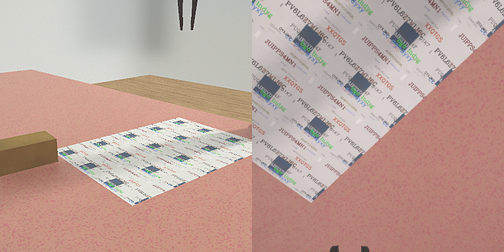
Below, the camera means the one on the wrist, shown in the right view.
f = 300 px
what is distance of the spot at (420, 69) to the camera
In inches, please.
~11.4 inches.
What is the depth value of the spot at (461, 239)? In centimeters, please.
~38.3 centimeters.
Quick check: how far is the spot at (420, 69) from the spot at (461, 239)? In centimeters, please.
~23.0 centimeters.
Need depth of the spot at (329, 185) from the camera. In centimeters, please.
~33.8 centimeters.
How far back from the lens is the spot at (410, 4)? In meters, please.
~0.265 meters.
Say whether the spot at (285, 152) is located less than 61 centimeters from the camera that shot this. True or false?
True.
